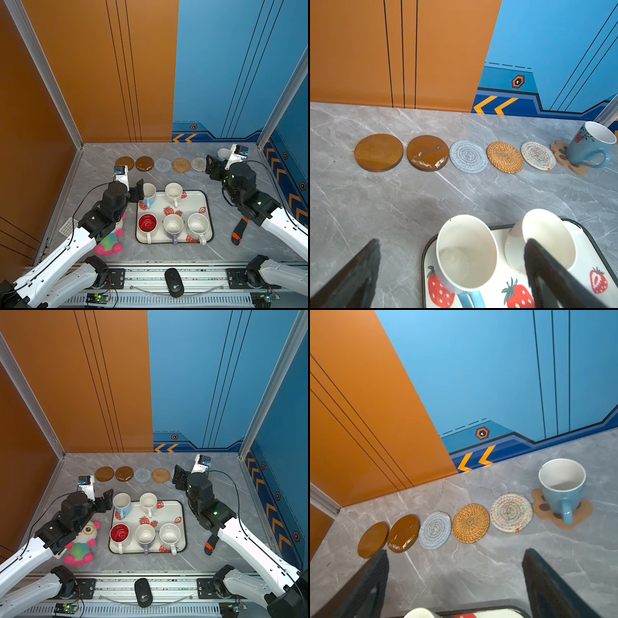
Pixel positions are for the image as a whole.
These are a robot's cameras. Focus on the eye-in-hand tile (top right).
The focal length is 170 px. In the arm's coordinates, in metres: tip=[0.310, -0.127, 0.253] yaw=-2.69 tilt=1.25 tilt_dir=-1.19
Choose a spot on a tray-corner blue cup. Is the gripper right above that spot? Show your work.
Tray-corner blue cup: pixel (466, 256)
Where the gripper would land: (420, 304)
Offset right in the picture ≈ 0.071 m
Offset up in the picture ≈ 0.060 m
Picture right, in the arm's axes = (cos(yaw), sin(yaw)) = (cos(-2.69), sin(-2.69)) = (-0.900, -0.436)
Picture up, in the arm's axes = (-sin(yaw), cos(yaw)) = (0.436, -0.900)
Move = offset right * picture right + offset up * picture up = 0.071 * (-0.900, -0.436) + 0.060 * (0.436, -0.900) = (-0.038, -0.085) m
Target = tip + move = (0.310, -0.127) + (-0.038, -0.085) = (0.272, -0.212) m
Length of the move = sqrt((-0.038)^2 + (-0.085)^2) = 0.093 m
Lined up (within 0.02 m)? 0.093 >= 0.02, so no
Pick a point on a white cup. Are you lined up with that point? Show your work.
White cup: pixel (545, 240)
Where the gripper would land: (420, 304)
Offset right in the picture ≈ 0.198 m
Offset up in the picture ≈ 0.074 m
Picture right, in the arm's axes = (cos(yaw), sin(yaw)) = (cos(-2.69), sin(-2.69)) = (-0.900, -0.436)
Picture up, in the arm's axes = (-sin(yaw), cos(yaw)) = (0.436, -0.900)
Move = offset right * picture right + offset up * picture up = 0.198 * (-0.900, -0.436) + 0.074 * (0.436, -0.900) = (-0.146, -0.153) m
Target = tip + move = (0.310, -0.127) + (-0.146, -0.153) = (0.164, -0.280) m
Length of the move = sqrt((-0.146)^2 + (-0.153)^2) = 0.211 m
Lined up (within 0.02 m)? 0.211 >= 0.02, so no
